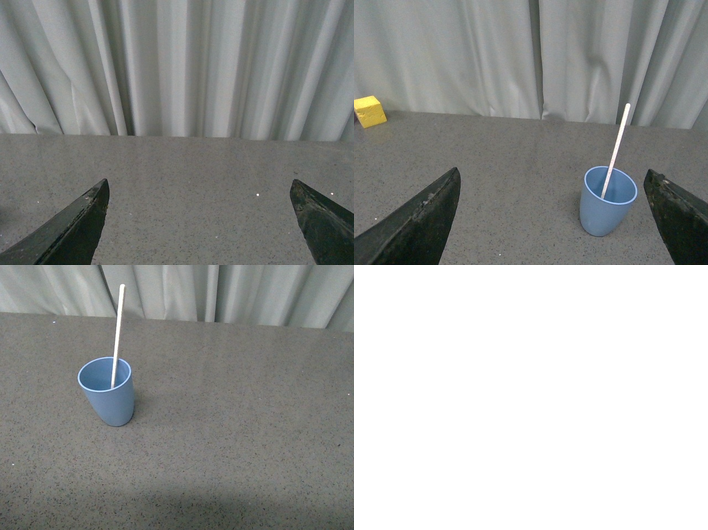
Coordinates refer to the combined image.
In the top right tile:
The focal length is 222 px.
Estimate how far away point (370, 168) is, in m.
0.474
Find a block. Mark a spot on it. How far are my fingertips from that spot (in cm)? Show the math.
Where the fingertips would meet: at (553, 175), depth: about 10.2 cm
Block: at (369, 110), depth: about 59.6 cm
Forward = object depth - fingertip depth = 59.6 - 10.2 = 49.4 cm
Right of the fingertips: about -45.0 cm
Down from the fingertips: about -8.7 cm
Distance = sqrt(forward^2 + right^2 + down^2) = sqrt(49.4^2 + (-45.0)^2 + (-8.7)^2) = 67.4 cm
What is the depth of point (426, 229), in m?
0.071
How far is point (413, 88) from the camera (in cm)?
65.0
